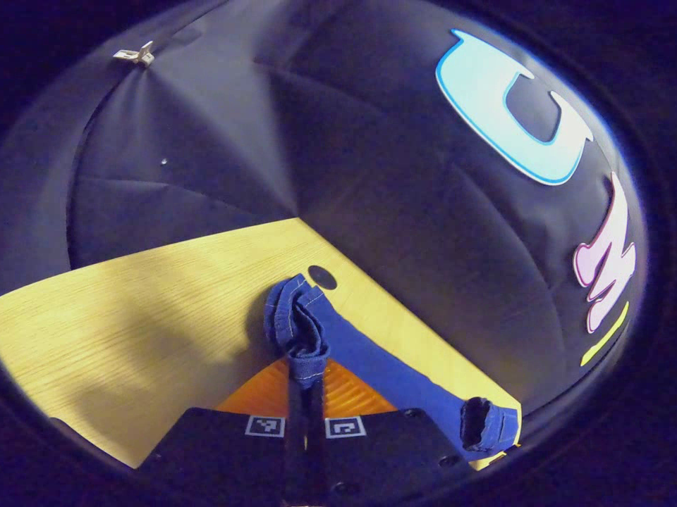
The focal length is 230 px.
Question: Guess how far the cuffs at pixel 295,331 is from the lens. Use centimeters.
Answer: 15.7 centimeters

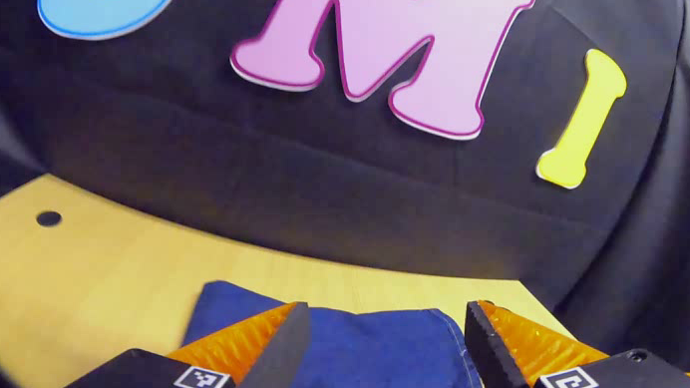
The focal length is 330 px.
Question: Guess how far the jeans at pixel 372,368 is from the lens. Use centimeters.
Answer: 34.9 centimeters

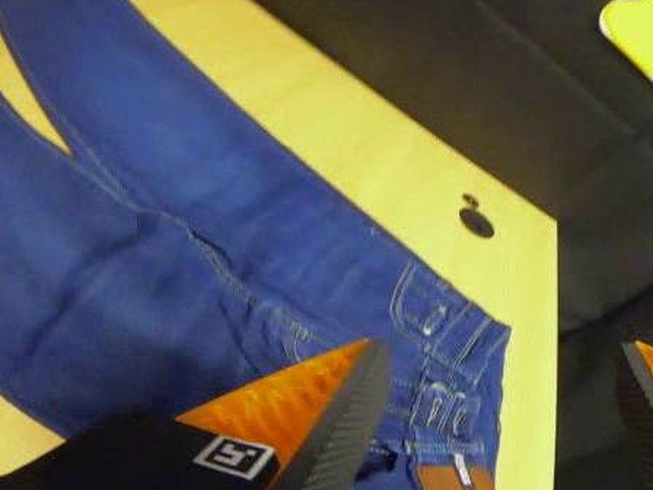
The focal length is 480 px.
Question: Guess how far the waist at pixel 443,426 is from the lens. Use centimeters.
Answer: 32.5 centimeters

